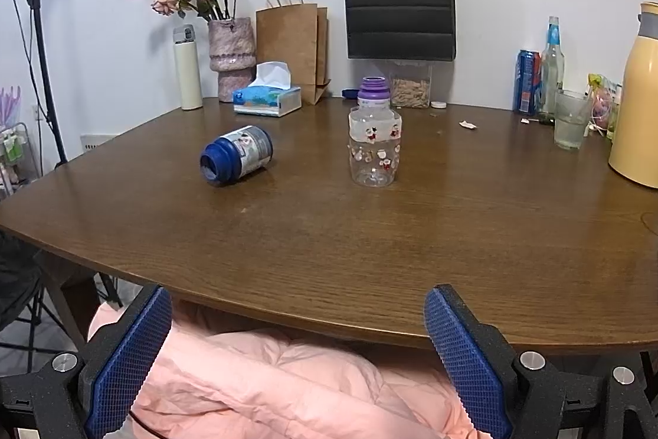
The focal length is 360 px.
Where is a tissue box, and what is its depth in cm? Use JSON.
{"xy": [256, 100], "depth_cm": 81.6}
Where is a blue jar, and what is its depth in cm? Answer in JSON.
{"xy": [236, 154], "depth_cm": 48.0}
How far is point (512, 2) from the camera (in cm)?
71.9
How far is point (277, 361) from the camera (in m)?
0.313
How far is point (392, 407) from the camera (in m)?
0.255
